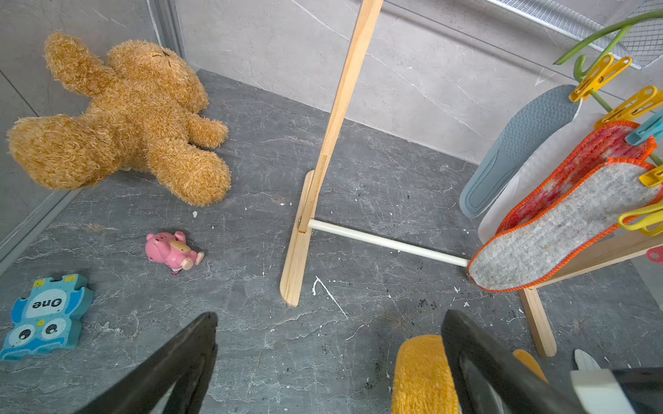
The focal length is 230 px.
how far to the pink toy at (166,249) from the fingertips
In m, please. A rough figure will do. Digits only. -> 0.27
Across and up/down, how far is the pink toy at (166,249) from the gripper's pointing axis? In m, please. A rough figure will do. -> left: 0.20; down: 0.09
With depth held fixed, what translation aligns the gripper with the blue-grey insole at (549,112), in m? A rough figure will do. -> right: 0.31; up: 0.04
